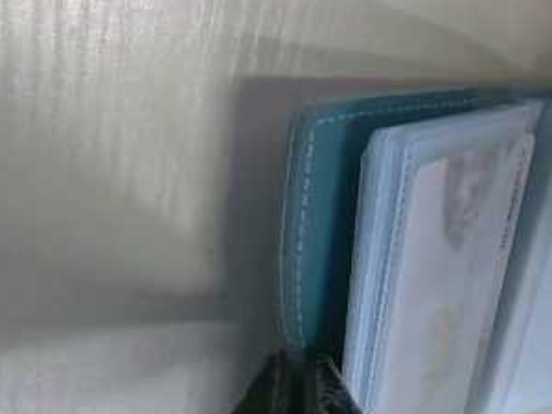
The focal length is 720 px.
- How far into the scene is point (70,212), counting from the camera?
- 0.13 metres
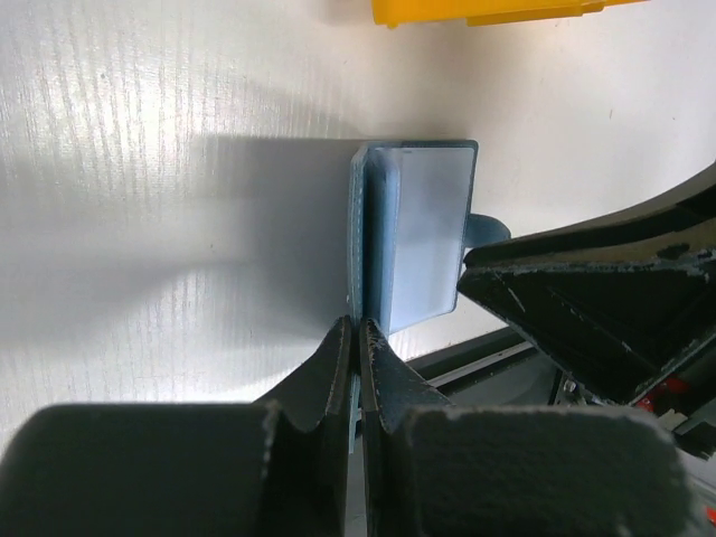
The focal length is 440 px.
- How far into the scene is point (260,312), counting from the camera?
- 0.19 metres
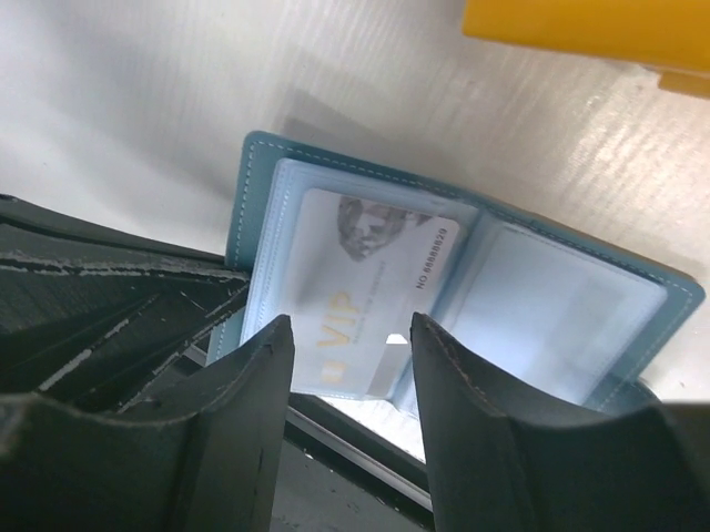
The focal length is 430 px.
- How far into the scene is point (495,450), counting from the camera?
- 0.06 metres
